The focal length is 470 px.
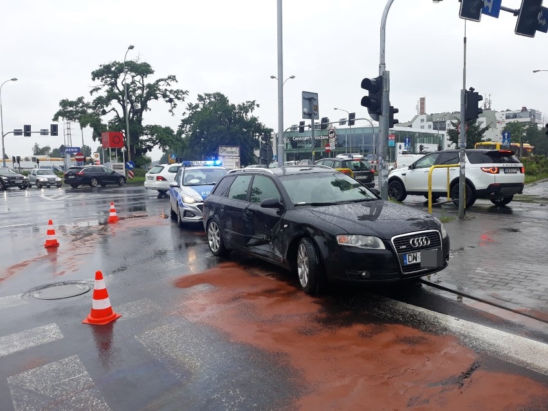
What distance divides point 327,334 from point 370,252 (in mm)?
1125

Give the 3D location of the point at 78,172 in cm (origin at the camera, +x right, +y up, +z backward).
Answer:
(-1483, 254, -3572)

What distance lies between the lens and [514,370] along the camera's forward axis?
375 centimetres

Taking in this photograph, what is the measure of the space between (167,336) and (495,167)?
11150 millimetres

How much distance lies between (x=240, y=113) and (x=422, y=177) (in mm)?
63179

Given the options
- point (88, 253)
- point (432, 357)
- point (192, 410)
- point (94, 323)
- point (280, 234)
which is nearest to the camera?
point (192, 410)

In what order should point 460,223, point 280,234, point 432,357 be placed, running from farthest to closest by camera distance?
point 460,223, point 280,234, point 432,357

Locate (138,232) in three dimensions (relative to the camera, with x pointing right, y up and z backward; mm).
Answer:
(-3380, -674, -11734)

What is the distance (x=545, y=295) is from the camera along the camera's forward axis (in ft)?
18.2

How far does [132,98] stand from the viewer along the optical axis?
52031 mm

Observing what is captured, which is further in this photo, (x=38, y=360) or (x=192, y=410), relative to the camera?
(x=38, y=360)

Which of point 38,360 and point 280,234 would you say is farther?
point 280,234

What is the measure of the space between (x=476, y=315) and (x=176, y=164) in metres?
21.1

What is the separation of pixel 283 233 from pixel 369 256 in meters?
1.40

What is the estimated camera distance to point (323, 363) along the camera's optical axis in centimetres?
395

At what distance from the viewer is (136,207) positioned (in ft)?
60.4

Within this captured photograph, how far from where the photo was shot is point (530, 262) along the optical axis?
281 inches

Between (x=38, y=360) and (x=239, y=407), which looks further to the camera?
(x=38, y=360)

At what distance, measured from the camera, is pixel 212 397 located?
3441 mm

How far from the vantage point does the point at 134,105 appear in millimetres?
52438

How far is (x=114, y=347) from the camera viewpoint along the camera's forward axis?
446 cm

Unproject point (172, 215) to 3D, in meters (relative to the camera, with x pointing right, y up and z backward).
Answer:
(-3.16, -0.30, -14.65)

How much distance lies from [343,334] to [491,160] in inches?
408
